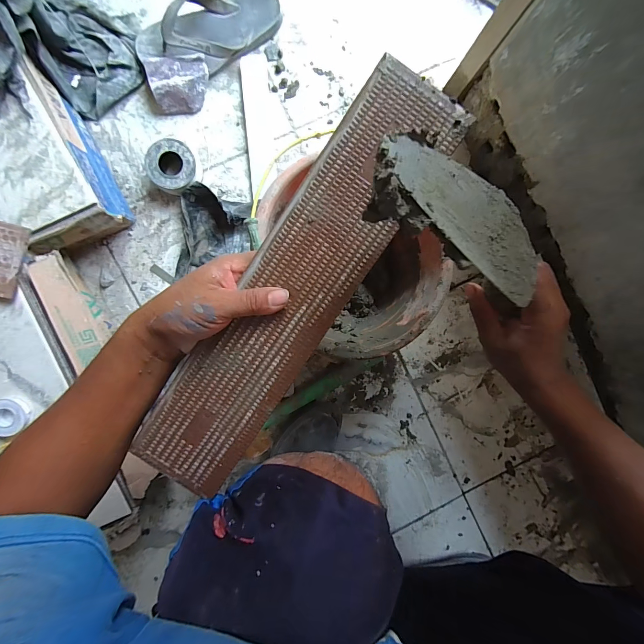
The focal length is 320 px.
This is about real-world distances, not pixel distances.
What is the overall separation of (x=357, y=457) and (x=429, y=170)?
0.59m

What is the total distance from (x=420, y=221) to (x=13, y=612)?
1.093 feet

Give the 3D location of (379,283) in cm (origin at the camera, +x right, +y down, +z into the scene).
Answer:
(10.5, -7.0, 57.8)

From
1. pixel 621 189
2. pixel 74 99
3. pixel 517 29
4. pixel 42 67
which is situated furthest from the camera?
pixel 74 99

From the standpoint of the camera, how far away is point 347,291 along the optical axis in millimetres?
272

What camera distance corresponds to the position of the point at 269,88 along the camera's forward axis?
602 mm

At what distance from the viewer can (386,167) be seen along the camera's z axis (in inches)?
6.51

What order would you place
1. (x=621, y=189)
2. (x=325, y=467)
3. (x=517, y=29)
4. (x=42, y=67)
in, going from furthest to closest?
1. (x=42, y=67)
2. (x=517, y=29)
3. (x=621, y=189)
4. (x=325, y=467)

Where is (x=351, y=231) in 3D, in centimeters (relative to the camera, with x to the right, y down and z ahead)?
(2.4, -7.5, 26.5)

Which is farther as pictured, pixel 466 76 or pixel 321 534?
pixel 466 76

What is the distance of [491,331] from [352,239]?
6.63 inches

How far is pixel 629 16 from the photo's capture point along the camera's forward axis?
317 millimetres

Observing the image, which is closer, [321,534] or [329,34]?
[321,534]

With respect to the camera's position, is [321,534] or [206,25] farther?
[206,25]

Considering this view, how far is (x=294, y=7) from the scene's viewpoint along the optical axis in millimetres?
604

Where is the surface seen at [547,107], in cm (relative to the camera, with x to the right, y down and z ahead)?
(31.4, -29.9, 43.8)

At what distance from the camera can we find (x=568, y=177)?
44.8 cm

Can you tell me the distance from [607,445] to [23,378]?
69.9cm

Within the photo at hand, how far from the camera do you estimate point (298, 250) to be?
26.9 centimetres

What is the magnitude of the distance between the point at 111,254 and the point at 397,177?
0.61 metres

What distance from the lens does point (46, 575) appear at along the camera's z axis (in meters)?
0.23

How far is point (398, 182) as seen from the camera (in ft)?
0.57

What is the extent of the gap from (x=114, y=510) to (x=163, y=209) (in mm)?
515
